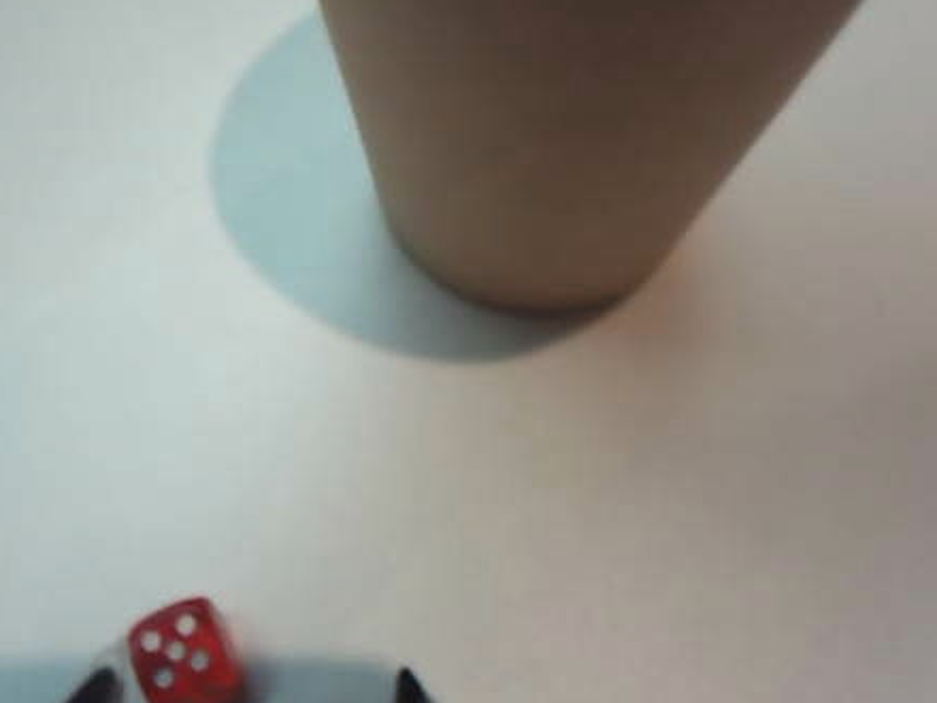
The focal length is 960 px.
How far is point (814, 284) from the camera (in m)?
0.153
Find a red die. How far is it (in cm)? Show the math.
Location: (184, 657)
Opposite edges: (138, 683), (228, 643)
Size in pixels = √((228 - 138)² + (683 - 643)²) = 98 px
True size ≈ 1.2 cm
Distance from the camera = focal length × true size / size in pixels = 960 × 1.2 / 98 = 11.8 cm
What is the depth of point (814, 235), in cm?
15.6
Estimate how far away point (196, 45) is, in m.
0.181
